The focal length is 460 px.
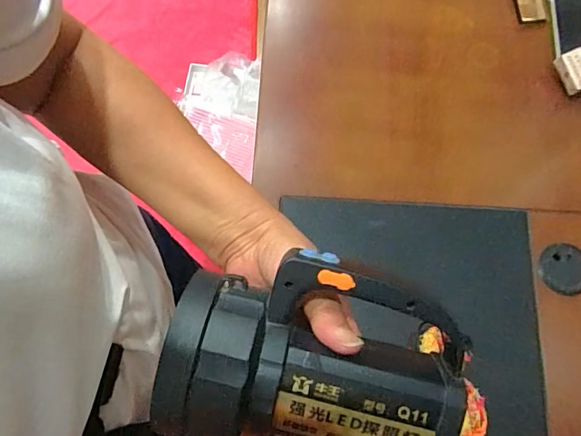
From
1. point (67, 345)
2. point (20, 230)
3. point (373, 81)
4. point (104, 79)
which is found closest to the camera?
point (20, 230)

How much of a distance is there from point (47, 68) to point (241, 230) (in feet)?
0.583

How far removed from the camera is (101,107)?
316 millimetres

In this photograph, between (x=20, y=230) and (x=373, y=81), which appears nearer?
(x=20, y=230)

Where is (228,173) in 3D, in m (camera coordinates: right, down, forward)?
(-0.048, -0.033, 0.337)

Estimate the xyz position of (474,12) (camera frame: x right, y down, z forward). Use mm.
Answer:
(274, -311, 713)

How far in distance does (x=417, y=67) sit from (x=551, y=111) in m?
0.191

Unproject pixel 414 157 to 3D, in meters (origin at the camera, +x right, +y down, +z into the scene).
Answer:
(0.165, -0.081, 0.631)

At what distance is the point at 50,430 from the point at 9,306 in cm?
7.7

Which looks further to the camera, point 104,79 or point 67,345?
point 104,79

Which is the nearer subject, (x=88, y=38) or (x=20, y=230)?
(x=20, y=230)

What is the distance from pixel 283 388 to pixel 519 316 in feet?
1.437

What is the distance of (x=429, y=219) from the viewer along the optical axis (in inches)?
24.17

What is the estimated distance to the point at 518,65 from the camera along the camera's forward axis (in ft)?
2.227

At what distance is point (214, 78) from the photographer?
3.582 ft

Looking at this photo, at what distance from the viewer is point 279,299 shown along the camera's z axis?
260 mm

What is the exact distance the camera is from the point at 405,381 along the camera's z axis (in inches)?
9.92

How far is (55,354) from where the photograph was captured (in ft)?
0.696

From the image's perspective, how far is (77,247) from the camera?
0.219m

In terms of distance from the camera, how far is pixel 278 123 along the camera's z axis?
64.8 centimetres

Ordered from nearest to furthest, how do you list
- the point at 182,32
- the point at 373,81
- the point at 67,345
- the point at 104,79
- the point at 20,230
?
the point at 20,230 → the point at 67,345 → the point at 104,79 → the point at 373,81 → the point at 182,32

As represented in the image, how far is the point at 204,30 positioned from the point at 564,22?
1.269m

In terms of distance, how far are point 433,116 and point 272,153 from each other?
0.231m
